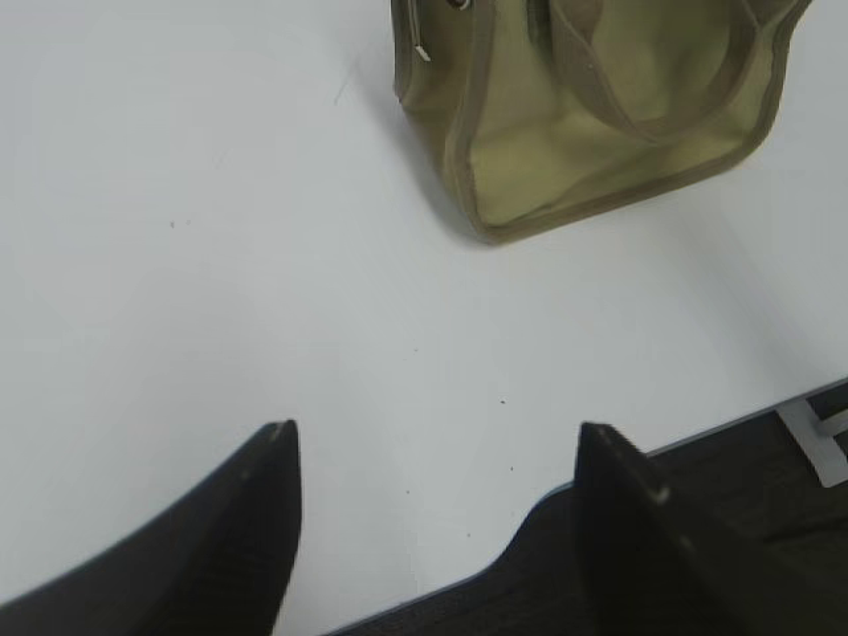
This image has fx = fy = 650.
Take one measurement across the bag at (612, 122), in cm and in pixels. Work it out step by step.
Real size: about 24.3 cm
Opposite edges: (411, 122), (773, 122)
Apparent size = 773 - 411 = 362 px
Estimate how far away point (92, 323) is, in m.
0.385
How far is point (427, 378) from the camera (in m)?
0.376
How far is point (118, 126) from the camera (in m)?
0.466
